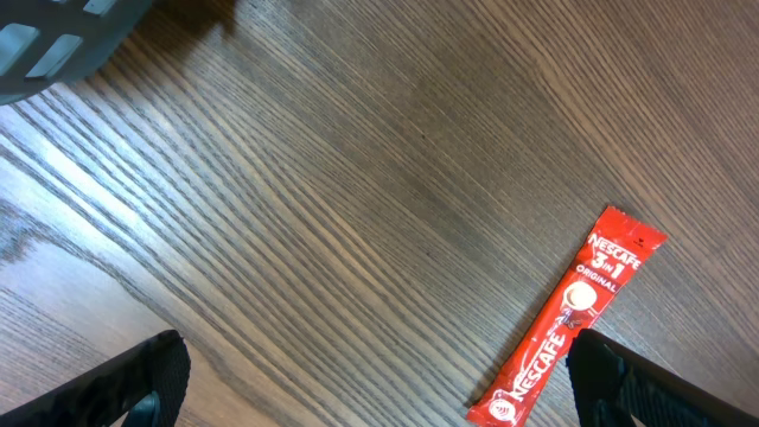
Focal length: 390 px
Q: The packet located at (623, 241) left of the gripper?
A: No
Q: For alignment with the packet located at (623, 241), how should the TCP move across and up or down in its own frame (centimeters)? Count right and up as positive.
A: [13.7, -3.6]
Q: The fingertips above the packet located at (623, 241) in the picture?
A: No
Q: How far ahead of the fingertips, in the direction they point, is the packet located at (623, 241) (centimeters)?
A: 11.7
